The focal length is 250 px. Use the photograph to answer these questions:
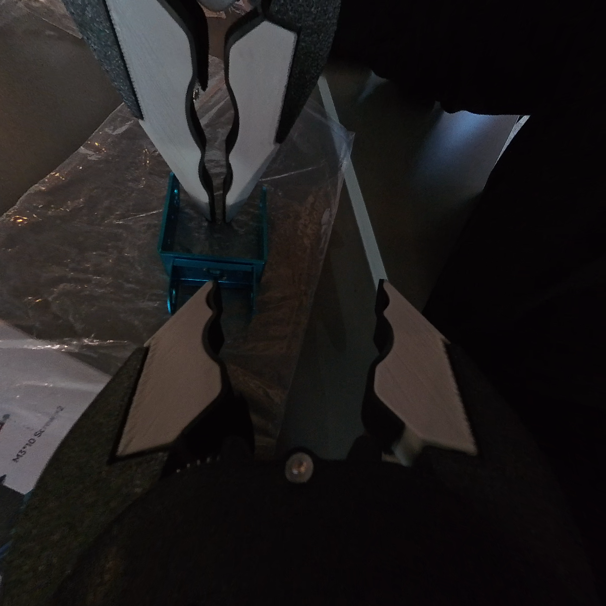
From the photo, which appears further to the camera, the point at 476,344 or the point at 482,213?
the point at 482,213

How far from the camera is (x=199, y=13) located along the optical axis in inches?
3.98

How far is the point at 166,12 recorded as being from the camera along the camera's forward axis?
0.09 metres

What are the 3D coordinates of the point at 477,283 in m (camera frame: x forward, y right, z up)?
(0.178, 0.122, 0.013)

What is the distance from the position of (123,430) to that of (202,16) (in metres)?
0.15

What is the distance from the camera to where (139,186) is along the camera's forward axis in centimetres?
16.7

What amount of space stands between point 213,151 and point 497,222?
0.22m

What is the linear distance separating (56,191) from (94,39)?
98mm

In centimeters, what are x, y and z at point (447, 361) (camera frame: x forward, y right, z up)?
(8.2, 4.6, -1.9)

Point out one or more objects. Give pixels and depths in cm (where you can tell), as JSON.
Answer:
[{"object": "small bracket", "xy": [213, 267], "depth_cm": 13.8}, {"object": "large bracket", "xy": [164, 229], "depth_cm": 13.1}, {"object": "white strip", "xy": [360, 213], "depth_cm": 21.6}, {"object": "clear plastic bag", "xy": [82, 246]}, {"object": "white printed sheet", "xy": [32, 410], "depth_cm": 11.1}]

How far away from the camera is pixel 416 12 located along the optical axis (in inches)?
8.79

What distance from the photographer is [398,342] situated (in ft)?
0.29

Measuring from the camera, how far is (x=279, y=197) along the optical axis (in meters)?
0.20

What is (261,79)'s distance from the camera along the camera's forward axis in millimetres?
106

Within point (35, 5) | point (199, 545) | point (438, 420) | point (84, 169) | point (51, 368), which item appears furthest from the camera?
point (35, 5)

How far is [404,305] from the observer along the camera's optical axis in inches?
4.24

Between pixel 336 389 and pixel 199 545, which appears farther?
pixel 336 389

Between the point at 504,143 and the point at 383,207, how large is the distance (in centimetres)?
26.9
